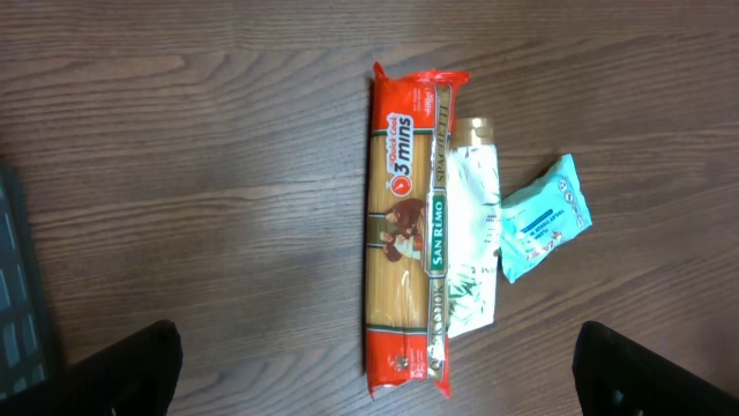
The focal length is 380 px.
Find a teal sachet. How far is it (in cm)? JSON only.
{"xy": [543, 220], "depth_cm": 38.8}
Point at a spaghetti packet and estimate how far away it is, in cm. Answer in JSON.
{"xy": [407, 220], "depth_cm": 33.7}
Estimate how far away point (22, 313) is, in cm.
25.8
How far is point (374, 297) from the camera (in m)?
0.345
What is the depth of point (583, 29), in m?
0.433
